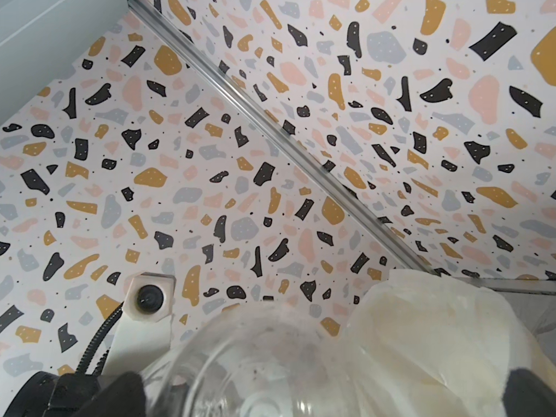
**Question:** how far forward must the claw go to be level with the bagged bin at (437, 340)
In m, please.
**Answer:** 0.214 meters

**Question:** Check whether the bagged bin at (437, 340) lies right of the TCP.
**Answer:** yes

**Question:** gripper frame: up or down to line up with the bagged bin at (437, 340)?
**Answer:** down

